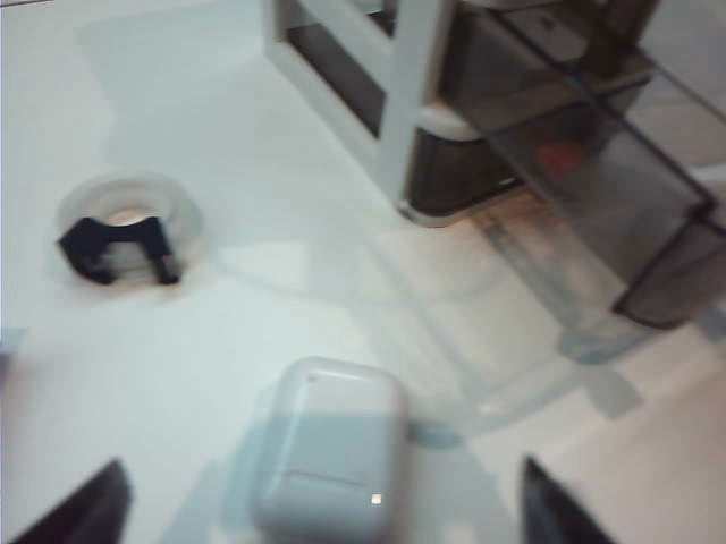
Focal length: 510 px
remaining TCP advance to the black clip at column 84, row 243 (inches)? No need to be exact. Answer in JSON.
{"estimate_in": 4}
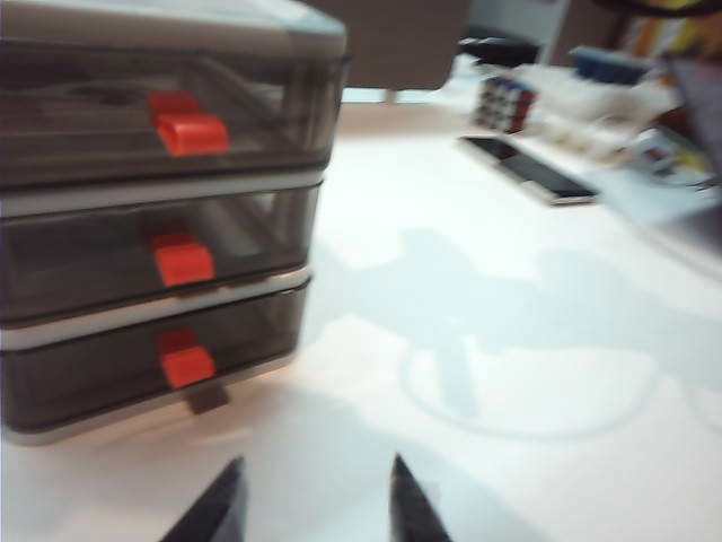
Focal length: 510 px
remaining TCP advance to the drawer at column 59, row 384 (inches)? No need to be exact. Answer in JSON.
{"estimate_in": 3}
